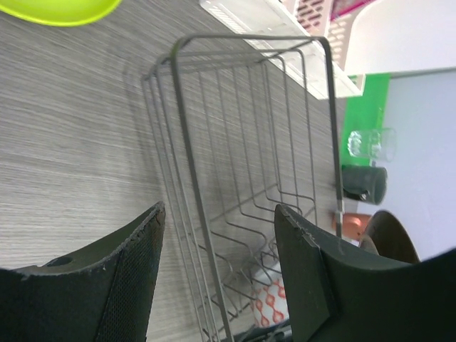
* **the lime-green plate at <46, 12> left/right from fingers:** 13.8 centimetres left
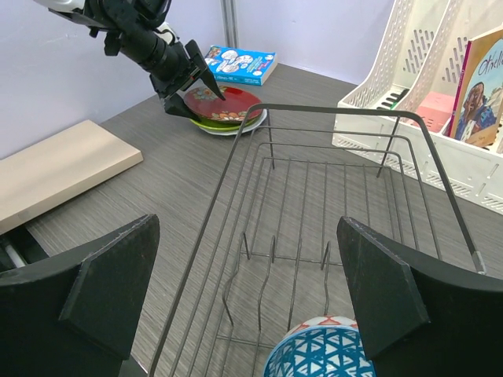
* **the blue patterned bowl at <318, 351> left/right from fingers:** 6.3 centimetres right
